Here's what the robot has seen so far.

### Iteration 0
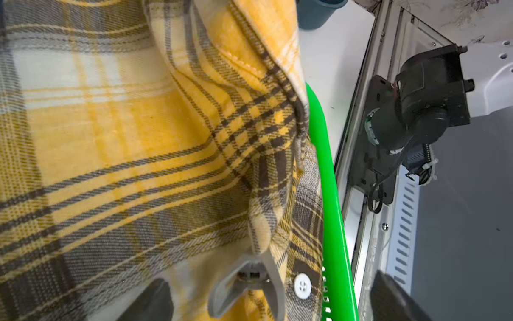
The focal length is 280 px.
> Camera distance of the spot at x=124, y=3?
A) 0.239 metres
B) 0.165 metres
B) 0.165 metres
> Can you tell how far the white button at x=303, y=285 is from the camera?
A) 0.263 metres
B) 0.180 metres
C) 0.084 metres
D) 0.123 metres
B) 0.180 metres
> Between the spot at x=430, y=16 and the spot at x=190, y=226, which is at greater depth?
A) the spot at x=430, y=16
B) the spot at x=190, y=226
A) the spot at x=430, y=16

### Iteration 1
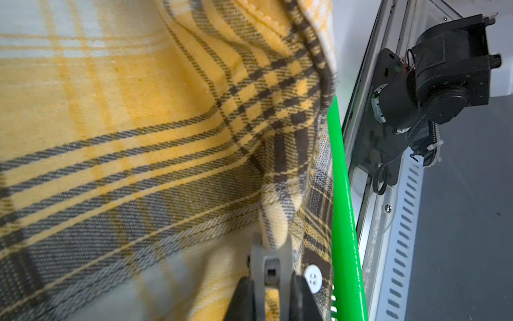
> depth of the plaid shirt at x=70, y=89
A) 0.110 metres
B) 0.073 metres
A) 0.110 metres
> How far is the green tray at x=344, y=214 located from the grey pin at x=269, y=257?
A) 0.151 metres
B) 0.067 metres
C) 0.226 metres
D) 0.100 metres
A) 0.151 metres
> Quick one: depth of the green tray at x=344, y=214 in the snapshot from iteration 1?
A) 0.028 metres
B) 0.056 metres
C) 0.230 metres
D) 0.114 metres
C) 0.230 metres
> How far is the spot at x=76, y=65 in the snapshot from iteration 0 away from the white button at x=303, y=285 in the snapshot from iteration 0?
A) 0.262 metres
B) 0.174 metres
B) 0.174 metres

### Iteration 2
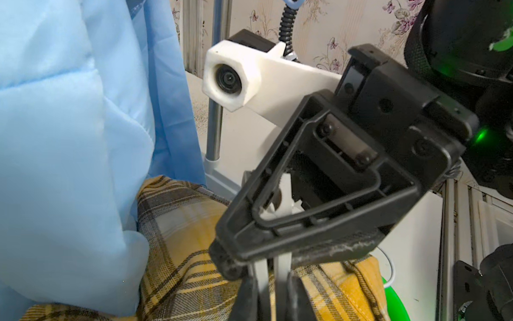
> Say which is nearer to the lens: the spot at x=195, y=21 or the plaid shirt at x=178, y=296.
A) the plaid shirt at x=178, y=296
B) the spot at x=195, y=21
A) the plaid shirt at x=178, y=296
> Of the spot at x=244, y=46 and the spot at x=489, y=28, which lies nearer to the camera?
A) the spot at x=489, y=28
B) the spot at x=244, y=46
A) the spot at x=489, y=28
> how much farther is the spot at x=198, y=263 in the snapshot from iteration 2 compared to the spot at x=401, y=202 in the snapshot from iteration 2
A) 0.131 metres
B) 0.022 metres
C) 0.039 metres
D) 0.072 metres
A) 0.131 metres
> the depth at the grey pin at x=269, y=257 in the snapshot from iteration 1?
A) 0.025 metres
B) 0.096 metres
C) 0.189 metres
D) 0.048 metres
B) 0.096 metres
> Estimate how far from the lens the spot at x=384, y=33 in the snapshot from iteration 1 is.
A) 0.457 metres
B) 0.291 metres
A) 0.457 metres
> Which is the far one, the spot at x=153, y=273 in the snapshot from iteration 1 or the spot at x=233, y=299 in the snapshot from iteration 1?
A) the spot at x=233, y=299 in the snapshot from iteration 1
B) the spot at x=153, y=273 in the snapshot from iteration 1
B) the spot at x=153, y=273 in the snapshot from iteration 1
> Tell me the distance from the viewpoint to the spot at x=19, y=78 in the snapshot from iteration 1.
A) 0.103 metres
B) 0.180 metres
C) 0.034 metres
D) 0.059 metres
A) 0.103 metres
